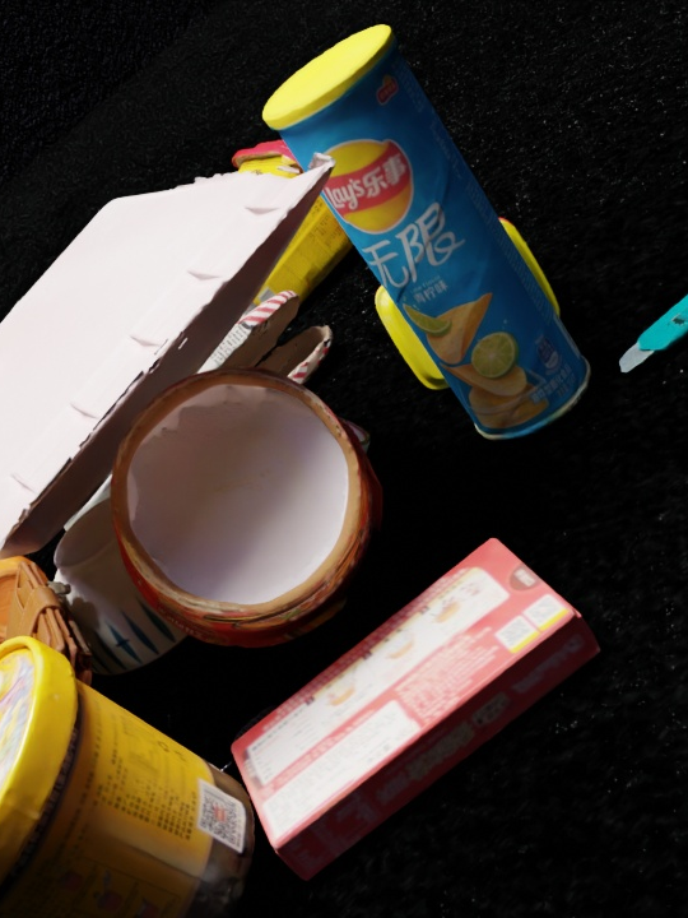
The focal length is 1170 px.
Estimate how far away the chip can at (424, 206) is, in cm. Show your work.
Edge pixels: (317, 57), (539, 431)
True size across the view ≈ 21.9 cm
Size in the image = sqrt((539 - 317)^2 + (431 - 57)^2) = 435 px
Depth = focal length * true size / size in the image = 1170 * 21.9 / 435 = 58.9 cm
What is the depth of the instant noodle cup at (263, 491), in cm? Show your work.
Edge pixels: (245, 369), (245, 647)
True size across the view ≈ 13.1 cm
Size in the image = 647 - 369 = 278 px
Depth = focal length * true size / size in the image = 1170 * 13.1 / 278 = 55.1 cm
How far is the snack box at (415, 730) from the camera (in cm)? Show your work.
Edge pixels: (260, 821), (555, 591)
True size across the view ≈ 15.7 cm
Size in the image = sqrt((555 - 260)^2 + (821 - 591)^2) = 374 px
Depth = focal length * true size / size in the image = 1170 * 15.7 / 374 = 49.1 cm
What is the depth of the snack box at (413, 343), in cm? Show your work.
Edge pixels: (396, 349), (539, 264)
True size across the view ≈ 9.8 cm
Size in the image = sqrt((539 - 396)^2 + (349 - 264)^2) = 166 px
Depth = focal length * true size / size in the image = 1170 * 9.8 / 166 = 69.1 cm
